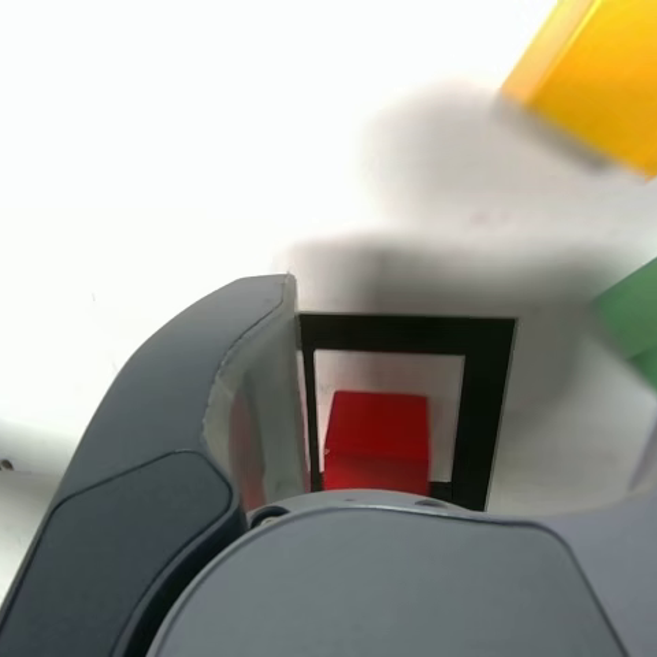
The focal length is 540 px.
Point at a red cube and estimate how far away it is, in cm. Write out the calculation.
Pixel: (377, 440)
Opposite edges: (325, 439), (430, 444)
Size in pixels = sqrt((430 - 325)^2 + (444 - 439)^2) = 105 px
Actual size ≈ 4.0 cm
Depth = focal length * actual size / size in pixels = 540 * 4.0 / 105 = 20.6 cm
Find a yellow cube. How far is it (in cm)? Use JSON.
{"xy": [624, 70], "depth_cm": 12.9}
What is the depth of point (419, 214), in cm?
19.1
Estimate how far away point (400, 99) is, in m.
0.173
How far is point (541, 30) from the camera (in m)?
0.156
